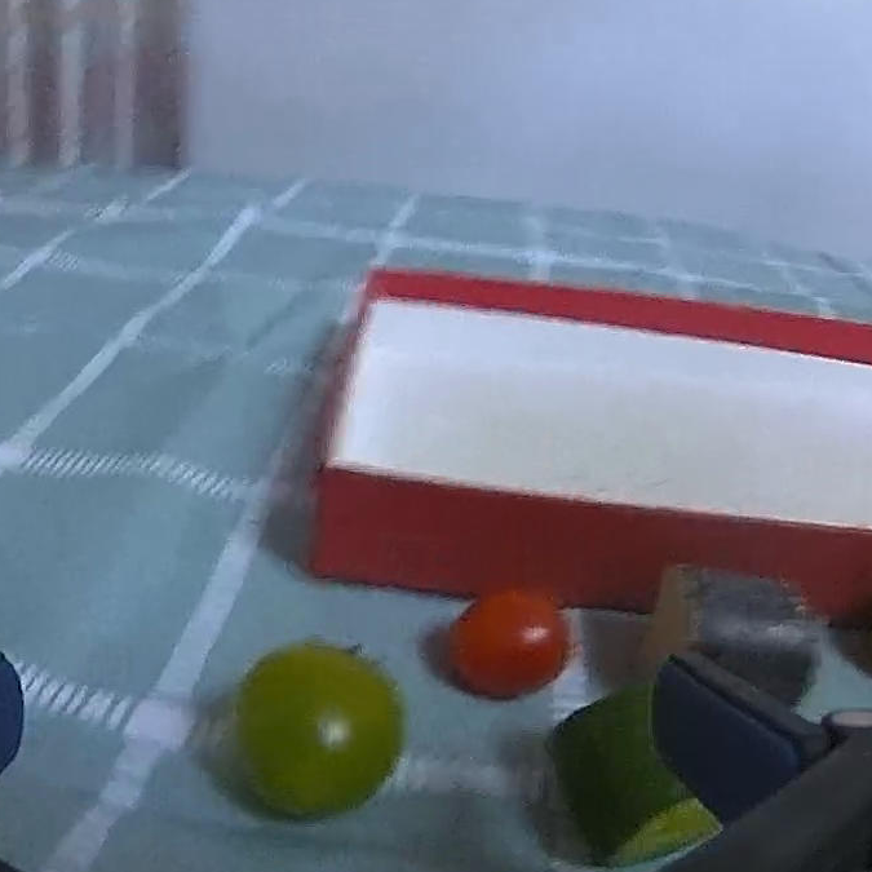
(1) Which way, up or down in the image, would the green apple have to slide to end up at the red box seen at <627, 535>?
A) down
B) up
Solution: B)
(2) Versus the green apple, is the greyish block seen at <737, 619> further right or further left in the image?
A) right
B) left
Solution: A)
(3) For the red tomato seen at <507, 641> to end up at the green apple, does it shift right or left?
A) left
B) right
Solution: A)
